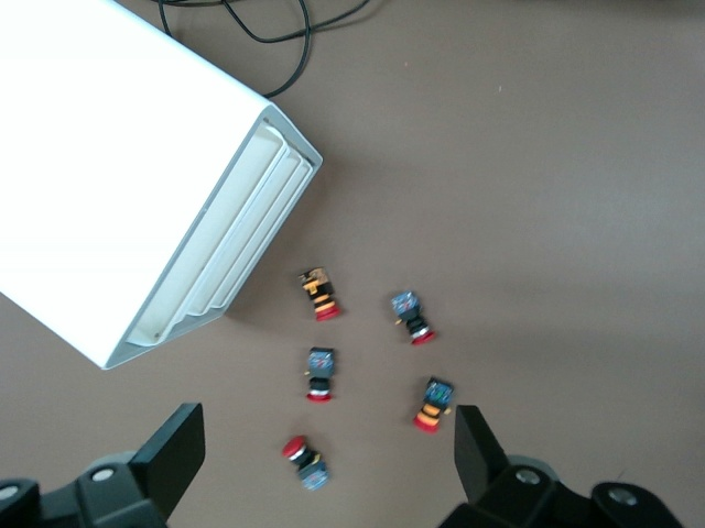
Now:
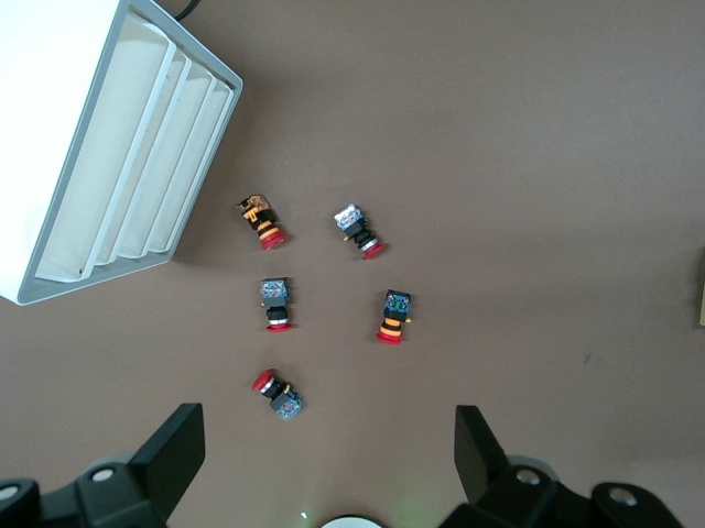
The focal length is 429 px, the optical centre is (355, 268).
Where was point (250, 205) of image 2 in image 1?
[312, 277]
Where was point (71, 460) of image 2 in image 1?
hidden
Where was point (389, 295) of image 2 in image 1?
[432, 383]
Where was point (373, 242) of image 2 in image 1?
[425, 330]
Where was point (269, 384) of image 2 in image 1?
[300, 452]
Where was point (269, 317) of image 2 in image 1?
[311, 386]
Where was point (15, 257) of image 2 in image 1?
[111, 326]
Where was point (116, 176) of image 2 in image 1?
[208, 253]
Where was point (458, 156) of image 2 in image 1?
[519, 258]
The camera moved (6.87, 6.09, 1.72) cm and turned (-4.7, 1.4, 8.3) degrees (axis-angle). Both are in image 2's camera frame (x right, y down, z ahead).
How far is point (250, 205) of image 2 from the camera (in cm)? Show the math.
Same point in image 1: (312, 277)
Lens distortion: small
Corrected for the turn = (312, 277) rotated by (4.7, -1.4, -8.3) degrees = (301, 249)
Parallax in x = 301 - 250 = 51 px
Pixels from centre = 301 - 355 = -54 px
Depth = (focal length * move right - pixels from centre * move ahead) / parallax = (429 * 6.87 - (-54) * 1.72) / 51 = (2947.23 - (-92.88)) / 51 = 3040.11 / 51 = 59.6 cm
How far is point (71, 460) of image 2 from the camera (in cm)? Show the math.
Same point in image 1: hidden, so can't triangulate
Depth by eye: about 71.6 cm
